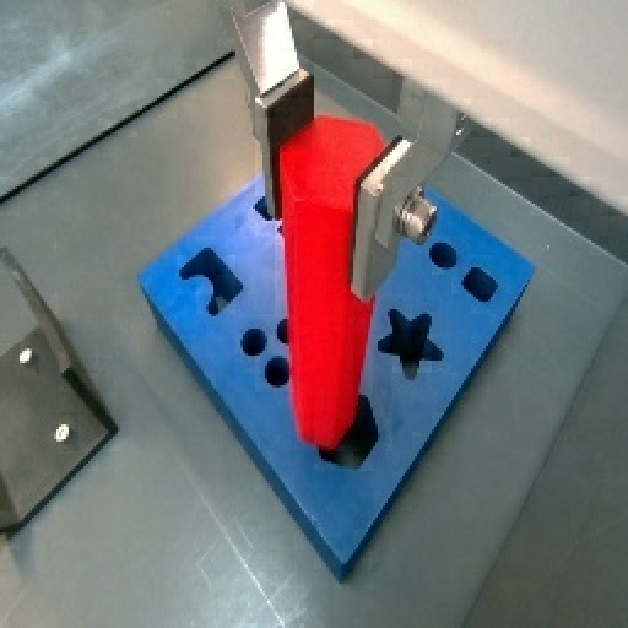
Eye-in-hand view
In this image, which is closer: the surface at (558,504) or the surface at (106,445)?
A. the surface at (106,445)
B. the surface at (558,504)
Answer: B. the surface at (558,504)
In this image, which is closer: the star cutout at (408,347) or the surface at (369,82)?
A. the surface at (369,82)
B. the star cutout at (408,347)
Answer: B. the star cutout at (408,347)
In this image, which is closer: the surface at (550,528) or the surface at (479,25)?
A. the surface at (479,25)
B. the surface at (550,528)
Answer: A. the surface at (479,25)
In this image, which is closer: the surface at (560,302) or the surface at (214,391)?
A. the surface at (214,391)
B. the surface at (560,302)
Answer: A. the surface at (214,391)
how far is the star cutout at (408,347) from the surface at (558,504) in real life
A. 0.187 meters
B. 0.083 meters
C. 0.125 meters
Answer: C. 0.125 meters
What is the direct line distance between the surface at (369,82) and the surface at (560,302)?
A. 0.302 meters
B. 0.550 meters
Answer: A. 0.302 meters
